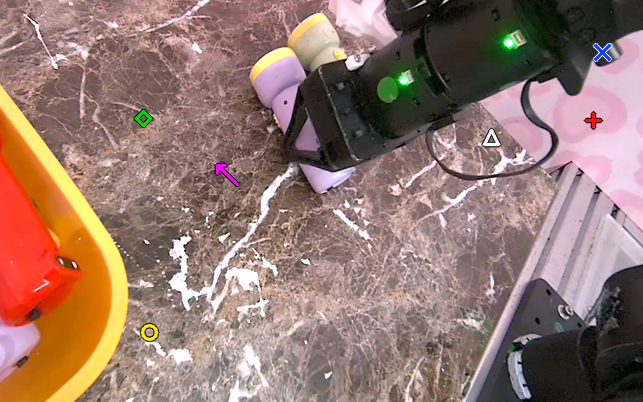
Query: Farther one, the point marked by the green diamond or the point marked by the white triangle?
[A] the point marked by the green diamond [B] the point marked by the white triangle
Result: [B] the point marked by the white triangle
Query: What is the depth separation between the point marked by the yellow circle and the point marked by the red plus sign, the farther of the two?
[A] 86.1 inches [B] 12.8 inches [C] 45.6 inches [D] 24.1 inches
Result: [B] 12.8 inches
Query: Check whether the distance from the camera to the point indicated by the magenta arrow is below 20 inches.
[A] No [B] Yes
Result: [B] Yes
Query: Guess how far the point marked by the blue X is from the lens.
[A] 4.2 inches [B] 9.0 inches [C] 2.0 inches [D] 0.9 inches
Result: [B] 9.0 inches
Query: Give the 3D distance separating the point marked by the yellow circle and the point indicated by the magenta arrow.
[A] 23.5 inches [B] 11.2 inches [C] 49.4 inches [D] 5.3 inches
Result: [D] 5.3 inches
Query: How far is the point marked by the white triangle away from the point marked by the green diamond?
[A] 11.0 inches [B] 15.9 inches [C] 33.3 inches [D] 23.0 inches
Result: [B] 15.9 inches
